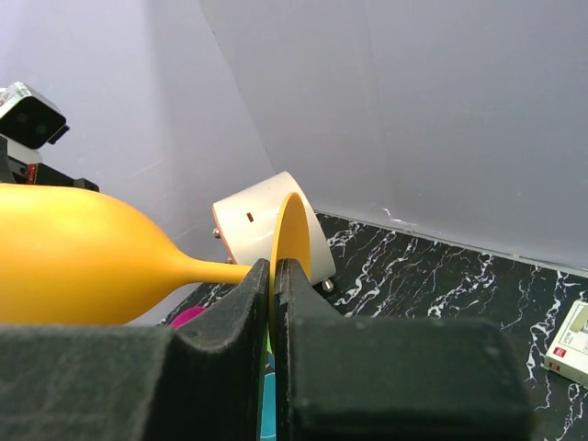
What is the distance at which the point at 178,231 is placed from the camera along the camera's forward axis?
3.012 ft

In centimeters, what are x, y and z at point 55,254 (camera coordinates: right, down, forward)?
(-10.3, 1.3, 15.4)

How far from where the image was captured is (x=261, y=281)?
0.114m

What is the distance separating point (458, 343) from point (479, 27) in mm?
618

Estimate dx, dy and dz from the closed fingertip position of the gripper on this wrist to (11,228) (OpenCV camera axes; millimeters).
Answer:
(-114, -15, 4)

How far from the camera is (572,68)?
0.473 meters

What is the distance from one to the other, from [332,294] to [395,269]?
0.143 meters

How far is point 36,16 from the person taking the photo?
652 mm

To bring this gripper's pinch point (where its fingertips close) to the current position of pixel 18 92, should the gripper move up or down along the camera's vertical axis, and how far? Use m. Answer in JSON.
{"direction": "up", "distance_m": 0.127}

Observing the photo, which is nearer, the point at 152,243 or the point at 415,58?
the point at 152,243

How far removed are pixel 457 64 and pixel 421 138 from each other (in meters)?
0.155

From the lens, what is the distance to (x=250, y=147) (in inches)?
40.03

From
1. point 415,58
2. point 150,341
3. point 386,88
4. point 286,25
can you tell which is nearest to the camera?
point 150,341

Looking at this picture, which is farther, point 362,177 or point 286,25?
point 362,177

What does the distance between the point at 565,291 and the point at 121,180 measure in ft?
2.911

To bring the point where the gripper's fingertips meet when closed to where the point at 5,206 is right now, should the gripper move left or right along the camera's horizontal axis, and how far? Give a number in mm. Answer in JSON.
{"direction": "left", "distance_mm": 121}

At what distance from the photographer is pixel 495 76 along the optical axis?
540mm

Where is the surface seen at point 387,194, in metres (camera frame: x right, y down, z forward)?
(0.217, -0.069, 0.846)

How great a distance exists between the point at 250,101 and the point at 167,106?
0.735 feet

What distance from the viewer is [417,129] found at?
0.686m

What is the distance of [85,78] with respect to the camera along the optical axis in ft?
2.367

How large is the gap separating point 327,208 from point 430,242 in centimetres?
32.6

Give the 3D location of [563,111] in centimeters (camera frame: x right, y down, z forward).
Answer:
(38.3, -16.0, 50.9)

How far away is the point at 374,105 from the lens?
71.9 centimetres

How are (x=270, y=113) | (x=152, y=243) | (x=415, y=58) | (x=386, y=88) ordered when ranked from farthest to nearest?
(x=270, y=113) → (x=386, y=88) → (x=415, y=58) → (x=152, y=243)

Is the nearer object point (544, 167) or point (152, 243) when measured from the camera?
point (152, 243)

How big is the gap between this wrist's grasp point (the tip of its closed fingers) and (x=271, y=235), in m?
0.498
